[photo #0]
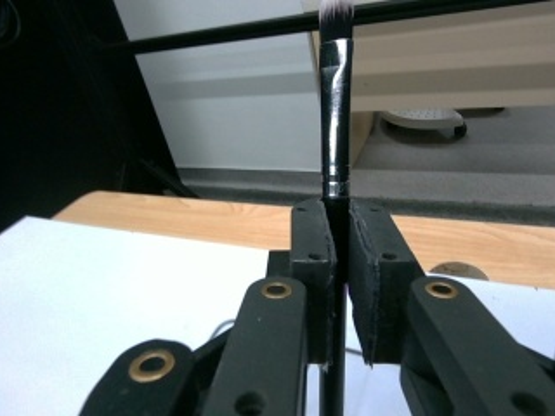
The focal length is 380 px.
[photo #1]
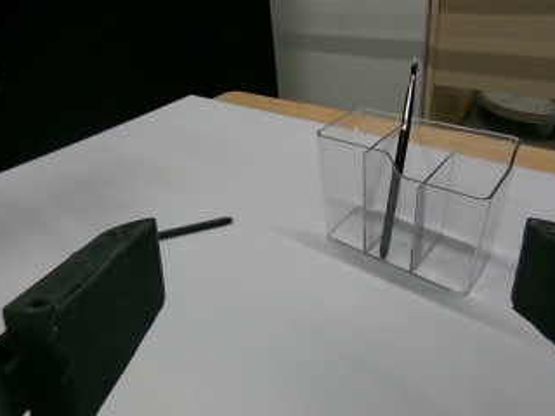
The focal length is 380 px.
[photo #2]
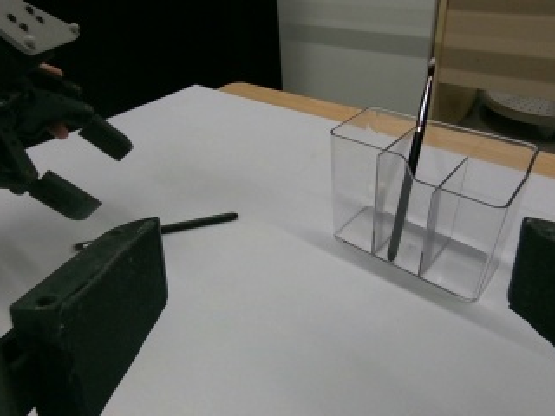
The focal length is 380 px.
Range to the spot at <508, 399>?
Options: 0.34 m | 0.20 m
0.20 m
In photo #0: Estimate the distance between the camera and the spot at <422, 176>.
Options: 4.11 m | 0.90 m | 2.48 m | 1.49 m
1.49 m
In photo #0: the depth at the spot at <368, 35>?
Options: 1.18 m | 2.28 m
1.18 m
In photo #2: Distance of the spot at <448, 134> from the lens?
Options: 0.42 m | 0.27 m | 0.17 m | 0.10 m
0.27 m
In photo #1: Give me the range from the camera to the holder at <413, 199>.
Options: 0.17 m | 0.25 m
0.25 m
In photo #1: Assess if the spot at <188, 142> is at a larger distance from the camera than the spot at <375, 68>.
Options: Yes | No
No
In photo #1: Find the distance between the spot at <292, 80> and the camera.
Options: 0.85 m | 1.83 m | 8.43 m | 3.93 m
1.83 m
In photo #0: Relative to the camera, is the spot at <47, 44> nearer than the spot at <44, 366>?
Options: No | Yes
No
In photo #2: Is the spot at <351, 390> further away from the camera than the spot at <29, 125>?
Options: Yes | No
No
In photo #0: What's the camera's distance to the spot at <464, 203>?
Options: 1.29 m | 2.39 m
1.29 m
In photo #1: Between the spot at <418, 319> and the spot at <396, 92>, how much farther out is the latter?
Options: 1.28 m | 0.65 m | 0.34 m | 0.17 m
1.28 m
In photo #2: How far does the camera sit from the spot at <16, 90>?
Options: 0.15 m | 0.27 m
0.27 m
